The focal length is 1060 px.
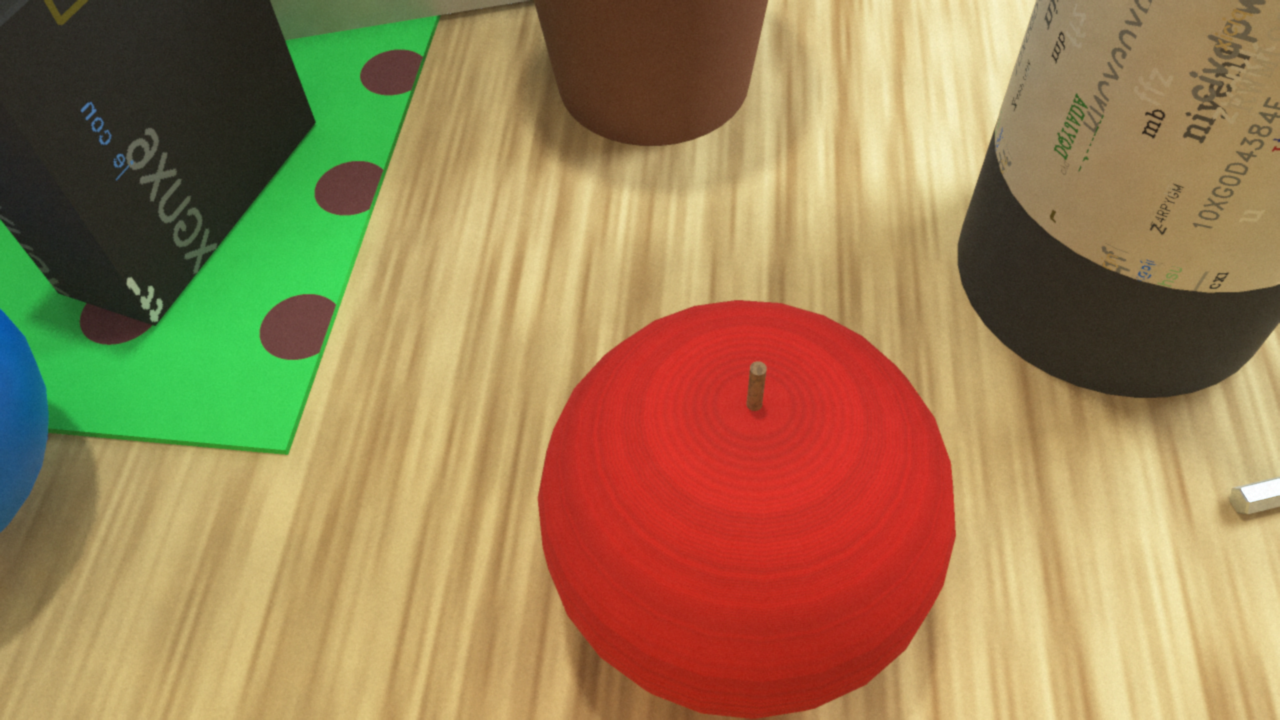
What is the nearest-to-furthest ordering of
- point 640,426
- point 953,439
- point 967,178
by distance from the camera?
point 640,426 → point 953,439 → point 967,178

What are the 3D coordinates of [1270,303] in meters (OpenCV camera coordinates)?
(0.131, -0.012, 0.222)

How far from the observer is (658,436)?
168 millimetres

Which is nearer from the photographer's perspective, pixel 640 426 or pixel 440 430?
pixel 640 426

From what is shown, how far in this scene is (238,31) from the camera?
26.2 centimetres

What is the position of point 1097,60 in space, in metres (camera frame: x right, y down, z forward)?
(0.082, -0.054, 0.192)

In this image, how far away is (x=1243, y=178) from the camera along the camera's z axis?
18.9cm

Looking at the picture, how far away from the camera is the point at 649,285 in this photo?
0.888 feet

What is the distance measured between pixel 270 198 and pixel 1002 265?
190mm

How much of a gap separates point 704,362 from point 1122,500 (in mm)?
116

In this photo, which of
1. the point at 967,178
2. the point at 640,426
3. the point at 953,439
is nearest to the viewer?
the point at 640,426

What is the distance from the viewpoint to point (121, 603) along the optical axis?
0.23 m

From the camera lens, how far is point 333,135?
11.88 inches

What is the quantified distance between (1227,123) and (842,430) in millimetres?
87

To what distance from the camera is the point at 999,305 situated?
0.25 metres

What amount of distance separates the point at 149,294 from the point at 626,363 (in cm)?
14.1

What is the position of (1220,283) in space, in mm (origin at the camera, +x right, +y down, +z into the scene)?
(116, -15, 212)

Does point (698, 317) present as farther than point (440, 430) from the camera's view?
No

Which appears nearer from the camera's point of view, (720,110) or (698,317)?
(698,317)

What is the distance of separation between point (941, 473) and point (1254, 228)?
8.0cm

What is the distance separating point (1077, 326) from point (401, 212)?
0.17m

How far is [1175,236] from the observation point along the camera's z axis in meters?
0.20

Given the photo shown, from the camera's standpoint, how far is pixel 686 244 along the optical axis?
0.912 feet
